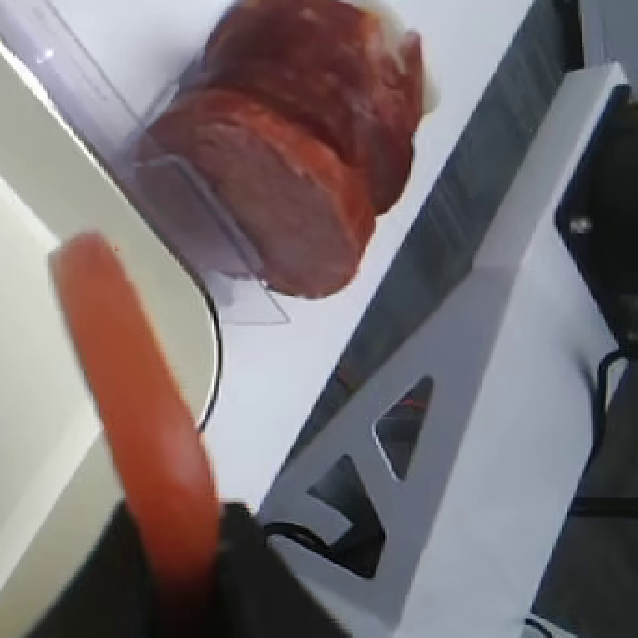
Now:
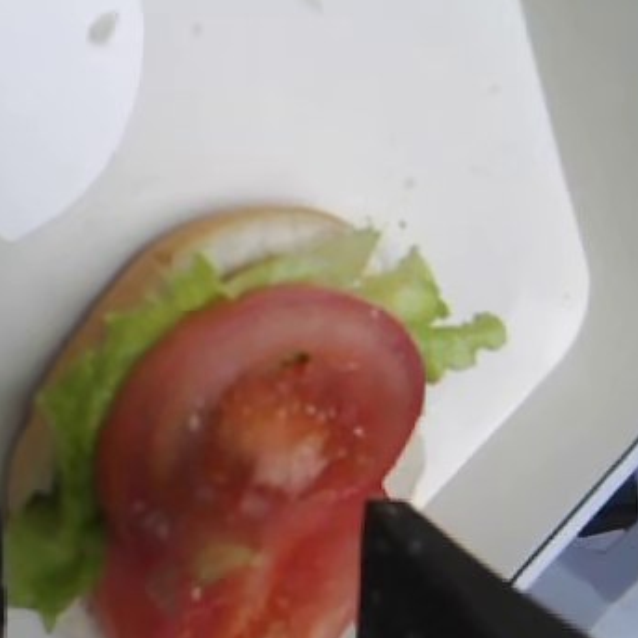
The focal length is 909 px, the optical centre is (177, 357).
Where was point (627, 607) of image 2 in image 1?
[409, 627]
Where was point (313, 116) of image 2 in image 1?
out of view
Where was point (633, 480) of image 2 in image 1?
[369, 501]
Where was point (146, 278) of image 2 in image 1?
out of view
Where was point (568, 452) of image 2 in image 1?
hidden
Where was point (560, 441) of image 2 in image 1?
hidden
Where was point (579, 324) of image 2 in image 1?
hidden
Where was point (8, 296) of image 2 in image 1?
out of view
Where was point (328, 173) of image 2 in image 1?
out of view
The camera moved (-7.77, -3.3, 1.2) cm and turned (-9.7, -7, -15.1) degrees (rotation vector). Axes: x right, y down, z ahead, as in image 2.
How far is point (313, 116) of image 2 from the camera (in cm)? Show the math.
Same point in image 1: out of view, so can't triangulate
Estimated depth ≈ 16.1 cm
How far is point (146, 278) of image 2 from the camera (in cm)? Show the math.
Same point in image 1: out of view, so can't triangulate
Estimated depth ≈ 14.2 cm
